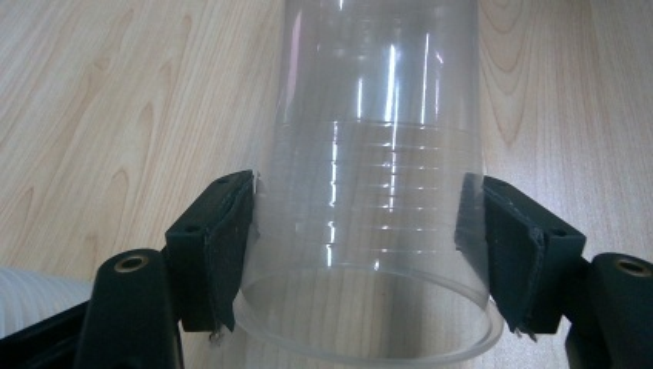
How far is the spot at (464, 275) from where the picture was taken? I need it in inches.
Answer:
about 3 in
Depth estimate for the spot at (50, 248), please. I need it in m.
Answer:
about 0.19 m
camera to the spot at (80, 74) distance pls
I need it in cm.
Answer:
about 25 cm
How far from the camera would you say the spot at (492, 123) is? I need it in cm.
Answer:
about 17 cm
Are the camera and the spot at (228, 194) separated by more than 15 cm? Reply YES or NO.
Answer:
NO
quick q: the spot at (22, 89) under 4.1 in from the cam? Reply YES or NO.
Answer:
NO
